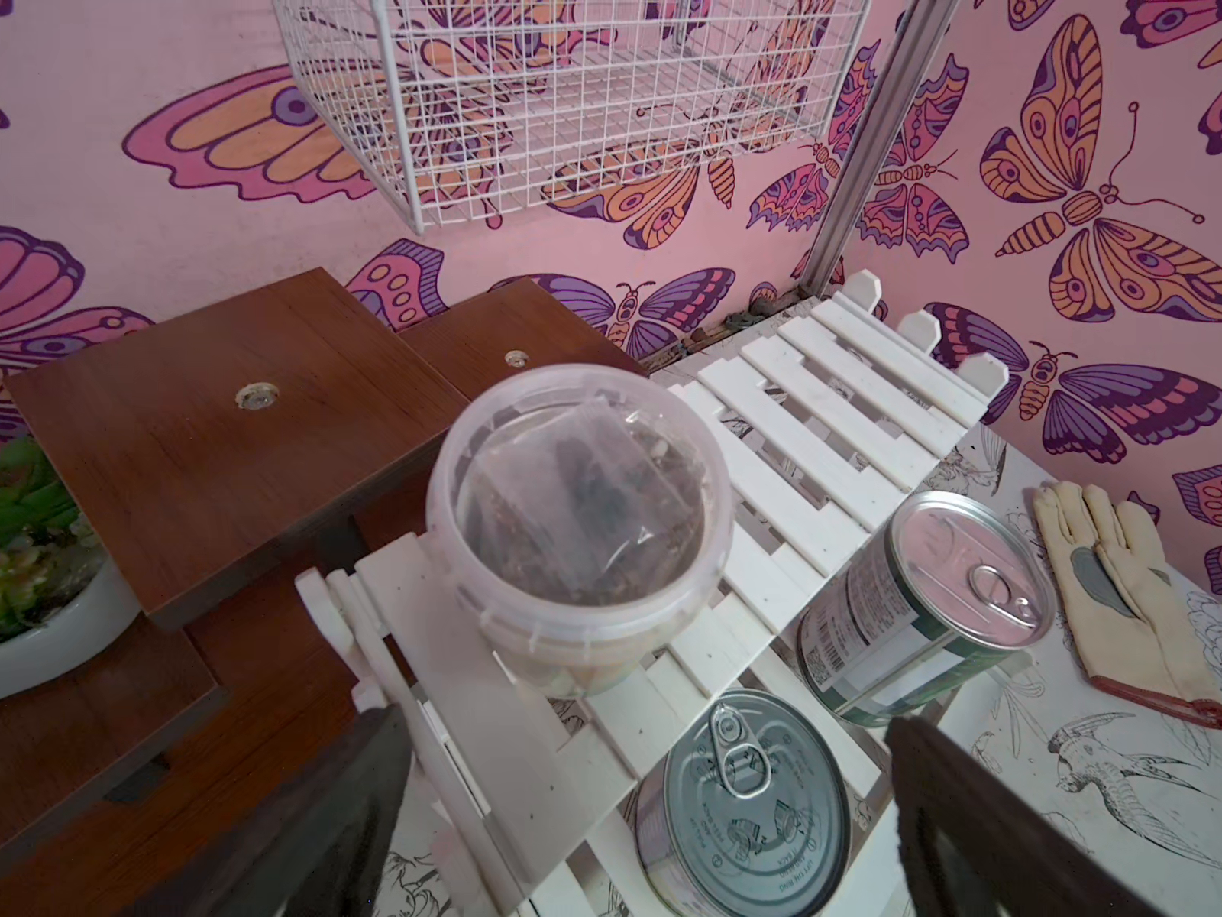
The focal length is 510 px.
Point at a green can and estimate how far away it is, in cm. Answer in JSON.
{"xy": [939, 600], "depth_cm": 22.0}
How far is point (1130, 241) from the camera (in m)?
0.549
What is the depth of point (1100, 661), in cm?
48.8
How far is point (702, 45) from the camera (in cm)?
43.6
